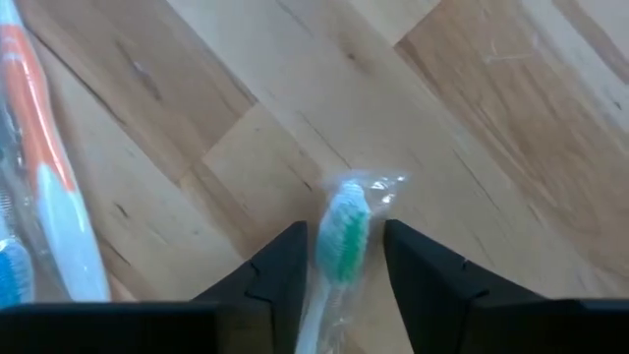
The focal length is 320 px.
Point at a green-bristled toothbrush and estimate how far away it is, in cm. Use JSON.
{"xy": [344, 227], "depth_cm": 10.2}
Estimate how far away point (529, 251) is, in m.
0.106
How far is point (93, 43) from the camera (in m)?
0.112
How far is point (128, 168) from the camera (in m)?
0.115
